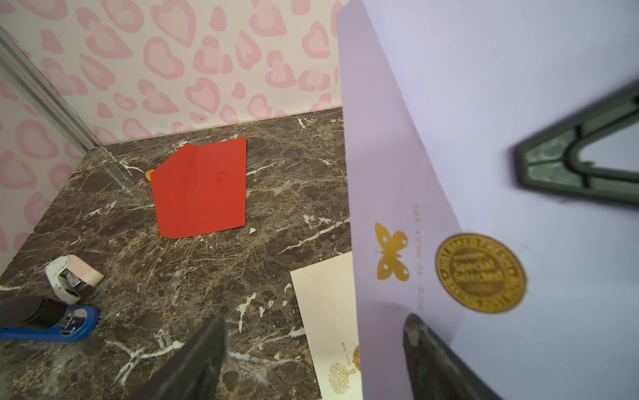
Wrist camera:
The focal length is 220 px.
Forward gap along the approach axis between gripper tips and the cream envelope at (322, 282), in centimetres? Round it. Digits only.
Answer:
15
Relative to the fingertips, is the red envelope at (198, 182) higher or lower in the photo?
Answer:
higher
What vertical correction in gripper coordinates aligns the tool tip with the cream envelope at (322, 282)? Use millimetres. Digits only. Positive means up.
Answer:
-131
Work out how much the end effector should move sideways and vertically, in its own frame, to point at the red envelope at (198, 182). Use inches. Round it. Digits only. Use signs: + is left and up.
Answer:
[8, -3]
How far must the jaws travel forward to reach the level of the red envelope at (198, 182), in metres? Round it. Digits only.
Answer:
0.31
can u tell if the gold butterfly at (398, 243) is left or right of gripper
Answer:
right
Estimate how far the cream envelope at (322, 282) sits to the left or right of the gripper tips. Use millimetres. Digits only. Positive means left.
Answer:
-14
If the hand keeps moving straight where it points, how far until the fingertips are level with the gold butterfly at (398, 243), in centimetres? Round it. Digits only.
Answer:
1
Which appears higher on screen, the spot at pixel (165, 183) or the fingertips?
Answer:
the spot at pixel (165, 183)
